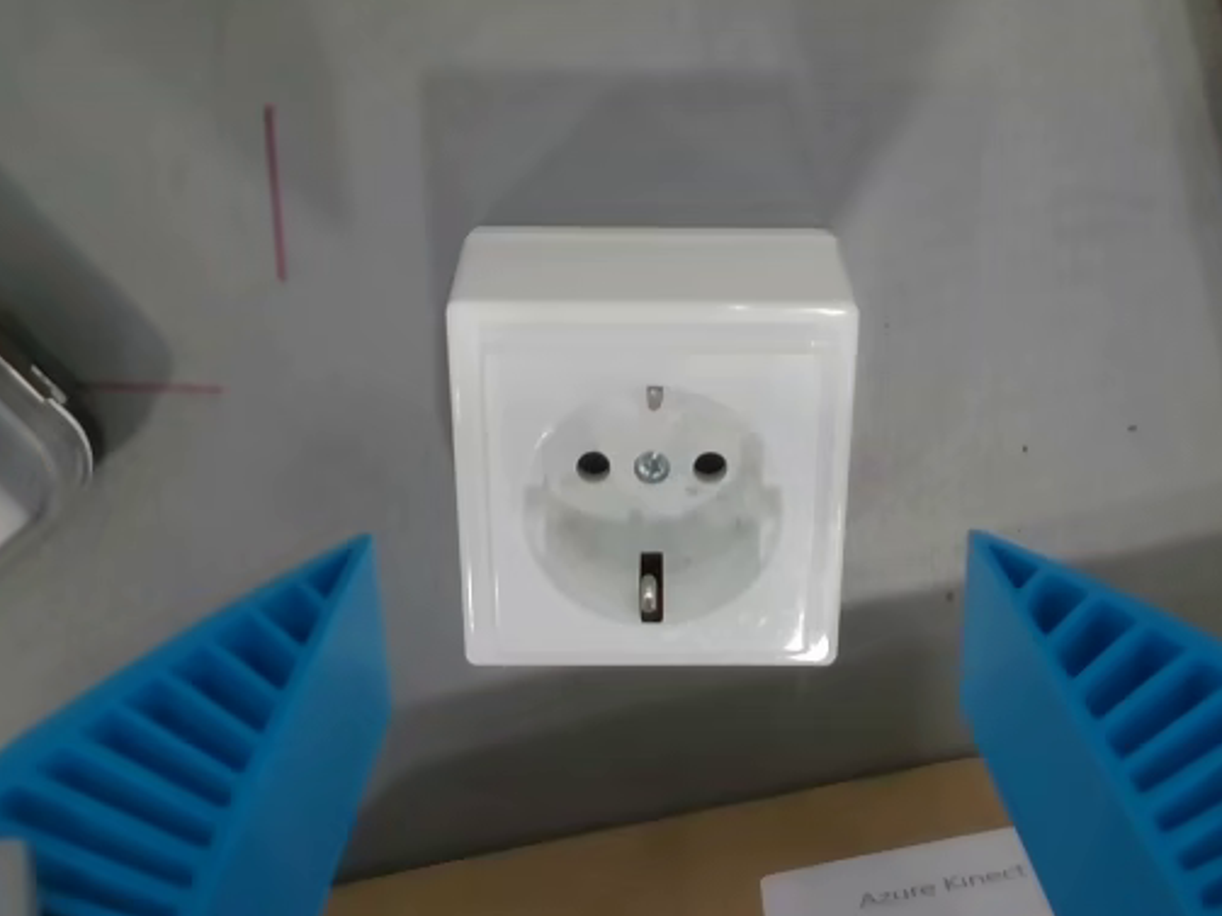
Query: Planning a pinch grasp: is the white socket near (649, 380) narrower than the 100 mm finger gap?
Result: Yes
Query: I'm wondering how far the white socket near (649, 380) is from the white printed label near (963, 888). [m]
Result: 0.110 m
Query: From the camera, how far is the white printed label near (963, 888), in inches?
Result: 10.3 in
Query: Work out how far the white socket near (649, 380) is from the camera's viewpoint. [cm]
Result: 21.5 cm
